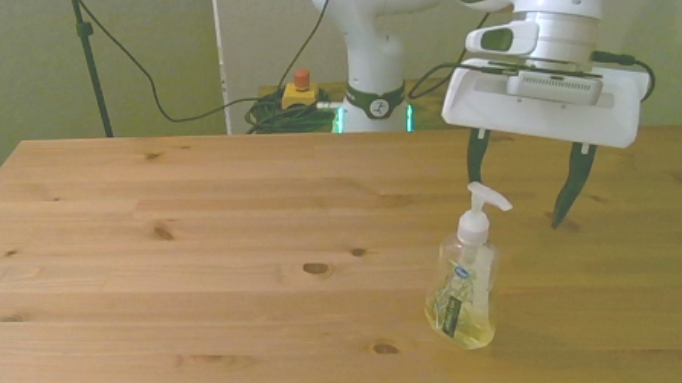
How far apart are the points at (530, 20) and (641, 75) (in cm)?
13.0
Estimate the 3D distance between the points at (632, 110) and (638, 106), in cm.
0.7
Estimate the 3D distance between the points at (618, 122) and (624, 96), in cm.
2.7
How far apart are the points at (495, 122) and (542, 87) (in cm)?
5.9
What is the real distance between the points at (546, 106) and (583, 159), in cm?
7.0
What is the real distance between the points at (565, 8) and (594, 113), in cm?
11.4
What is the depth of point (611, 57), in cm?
61.4
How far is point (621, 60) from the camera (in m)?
0.613
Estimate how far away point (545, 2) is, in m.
0.592
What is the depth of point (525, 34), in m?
0.601
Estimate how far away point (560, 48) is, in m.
0.590
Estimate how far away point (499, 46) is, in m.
0.613
